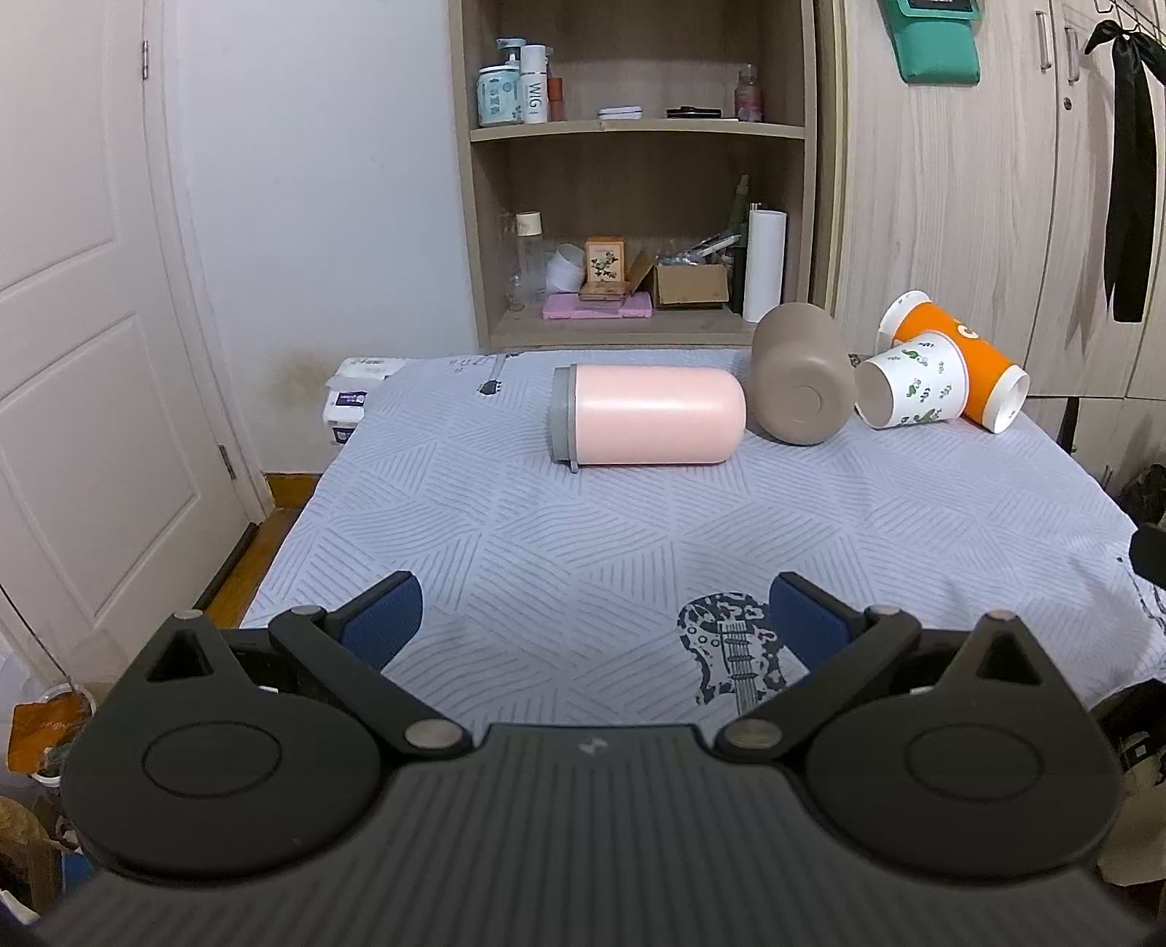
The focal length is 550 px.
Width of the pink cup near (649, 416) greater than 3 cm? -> yes
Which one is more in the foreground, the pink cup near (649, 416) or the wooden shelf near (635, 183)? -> the pink cup
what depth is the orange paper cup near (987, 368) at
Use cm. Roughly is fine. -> around 35 cm
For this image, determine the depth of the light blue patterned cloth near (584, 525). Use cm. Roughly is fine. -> around 30 cm
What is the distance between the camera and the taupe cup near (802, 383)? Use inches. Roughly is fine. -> around 13 in
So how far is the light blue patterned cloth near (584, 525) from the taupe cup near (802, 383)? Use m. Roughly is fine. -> around 0.17 m
